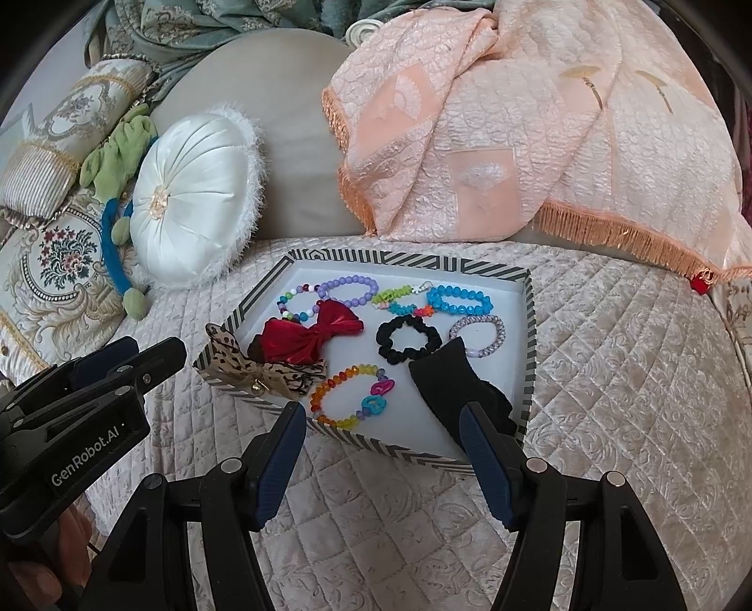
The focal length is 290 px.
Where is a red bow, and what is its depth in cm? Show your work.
Location: (310, 336)
Endpoints: (261, 352), (357, 317)
Apparent span = √((357 − 261)² + (352 − 317)²) = 102 px
Physical span ≈ 11.1 cm
Distance from the camera = focal length × physical span / apparent span = 290 × 11.1 / 102 = 31.6 cm
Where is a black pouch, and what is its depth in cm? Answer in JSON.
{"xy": [447, 381], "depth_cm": 22.5}
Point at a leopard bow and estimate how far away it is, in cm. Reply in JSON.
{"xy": [263, 372], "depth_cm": 27.8}
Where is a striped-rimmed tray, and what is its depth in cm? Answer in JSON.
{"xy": [530, 329], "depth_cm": 24.8}
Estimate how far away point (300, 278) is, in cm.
41.1
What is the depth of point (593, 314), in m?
0.279
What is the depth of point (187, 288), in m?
0.469
